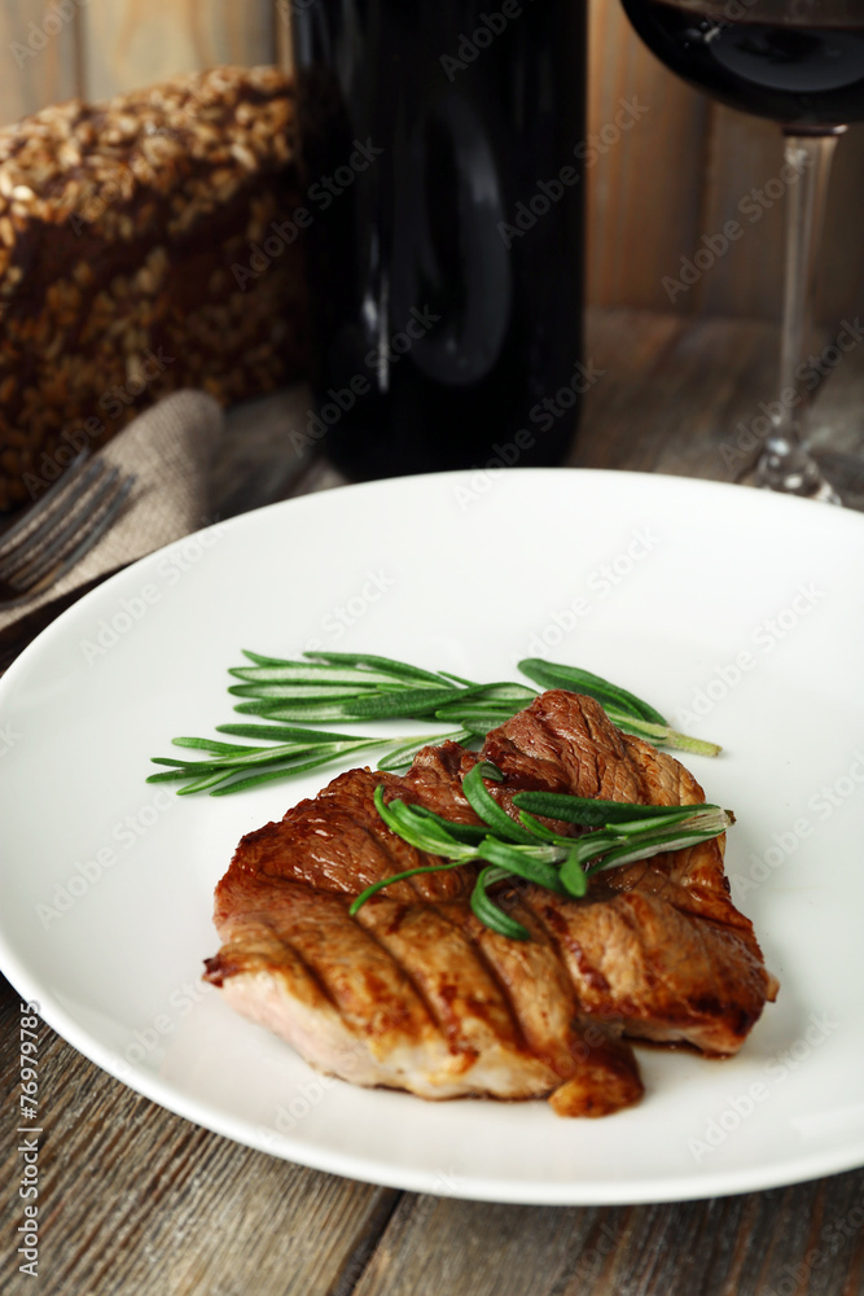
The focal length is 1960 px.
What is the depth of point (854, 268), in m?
0.690
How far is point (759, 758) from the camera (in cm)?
45.2
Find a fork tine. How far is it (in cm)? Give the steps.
Pixel: (77, 530)
Edge pixels: (22, 590), (128, 478)
Size in the image = √((128 − 22)² + (590 − 478)²) = 154 px
Real size ≈ 4.2 cm
Depth = focal length × real size / size in the image = 1960 × 4.2 / 154 = 53.5 cm
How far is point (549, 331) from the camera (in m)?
0.568
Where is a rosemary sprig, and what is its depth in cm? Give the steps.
Pixel: (377, 701)
Edge pixels: (156, 760), (719, 748)
Size in the image = √((719 − 156)² + (760 − 748)²) = 563 px
Real size ≈ 13.2 cm
Depth = focal length × real size / size in the image = 1960 × 13.2 / 563 = 46.0 cm
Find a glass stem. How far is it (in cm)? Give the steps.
Pixel: (798, 318)
Edge pixels: (790, 491), (808, 136)
Size in the image = √((808 − 790)² + (491 − 136)²) = 355 px
Real size ≈ 10.6 cm
Depth = focal length × real size / size in the image = 1960 × 10.6 / 355 = 58.5 cm
